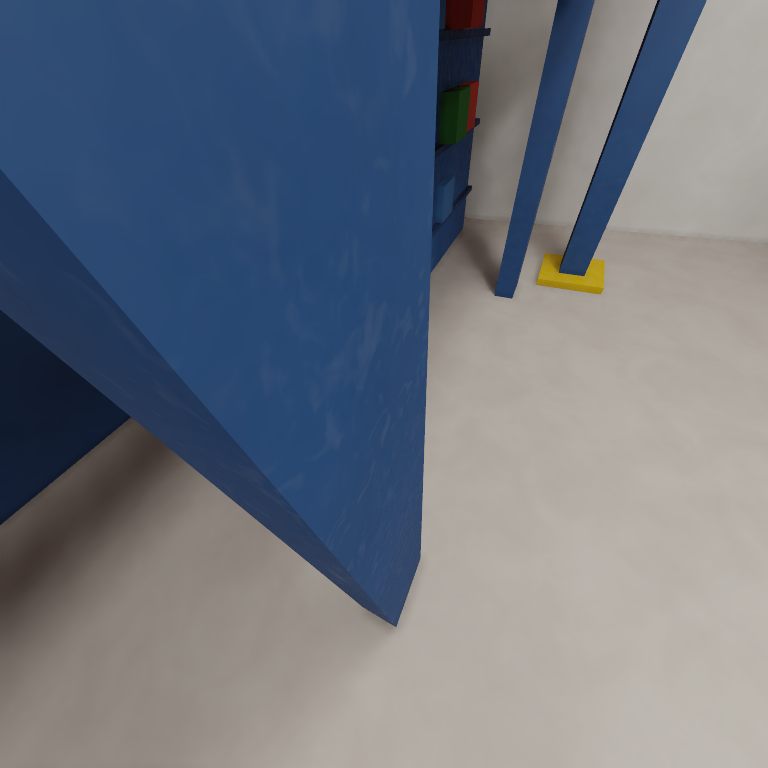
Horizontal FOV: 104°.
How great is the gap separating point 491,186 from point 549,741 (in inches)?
167.32

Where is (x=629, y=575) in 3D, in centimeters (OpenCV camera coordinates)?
(99.2, 77.4, 121.0)

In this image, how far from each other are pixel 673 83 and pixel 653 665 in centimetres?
390.6

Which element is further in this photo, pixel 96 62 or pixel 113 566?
pixel 113 566

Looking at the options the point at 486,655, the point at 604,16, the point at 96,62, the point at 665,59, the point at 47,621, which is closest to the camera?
the point at 96,62

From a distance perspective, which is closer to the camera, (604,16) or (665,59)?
(665,59)

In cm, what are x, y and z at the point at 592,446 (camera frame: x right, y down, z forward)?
(110.9, 33.2, 159.2)

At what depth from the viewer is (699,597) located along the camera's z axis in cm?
114.7

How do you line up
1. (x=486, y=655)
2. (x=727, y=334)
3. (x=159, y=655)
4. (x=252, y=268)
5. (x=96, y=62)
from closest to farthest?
1. (x=96, y=62)
2. (x=252, y=268)
3. (x=486, y=655)
4. (x=159, y=655)
5. (x=727, y=334)

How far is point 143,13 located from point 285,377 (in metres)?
0.118

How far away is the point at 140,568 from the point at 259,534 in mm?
543

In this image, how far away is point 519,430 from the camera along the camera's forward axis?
1693mm

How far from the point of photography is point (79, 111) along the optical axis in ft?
0.216

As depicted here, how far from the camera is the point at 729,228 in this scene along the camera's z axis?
282.9cm

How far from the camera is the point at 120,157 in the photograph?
7.4cm

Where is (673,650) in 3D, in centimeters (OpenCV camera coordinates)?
(102.2, 94.1, 105.7)

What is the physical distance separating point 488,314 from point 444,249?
1.119 metres

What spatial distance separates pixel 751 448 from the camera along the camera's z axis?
151.4 centimetres

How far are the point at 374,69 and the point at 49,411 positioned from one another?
2.355 m

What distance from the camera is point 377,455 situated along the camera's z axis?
332mm

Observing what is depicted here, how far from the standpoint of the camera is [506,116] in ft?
9.708

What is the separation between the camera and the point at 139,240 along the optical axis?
82 mm

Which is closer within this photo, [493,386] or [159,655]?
[159,655]
